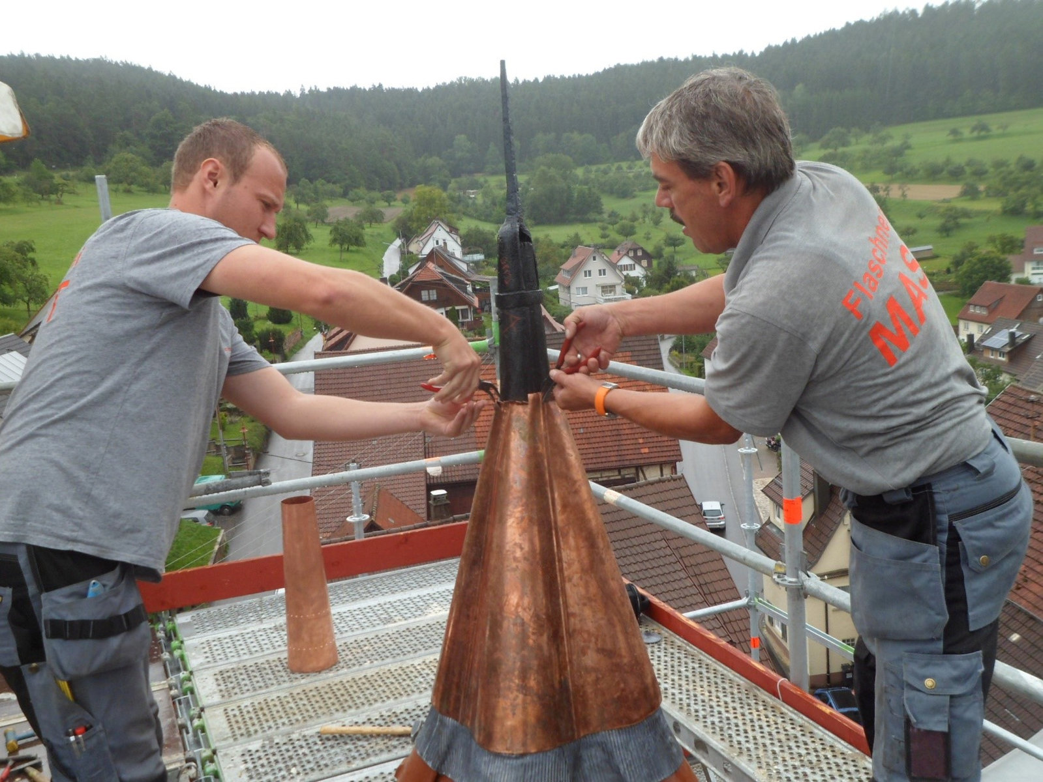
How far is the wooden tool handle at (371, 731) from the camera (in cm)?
264.6
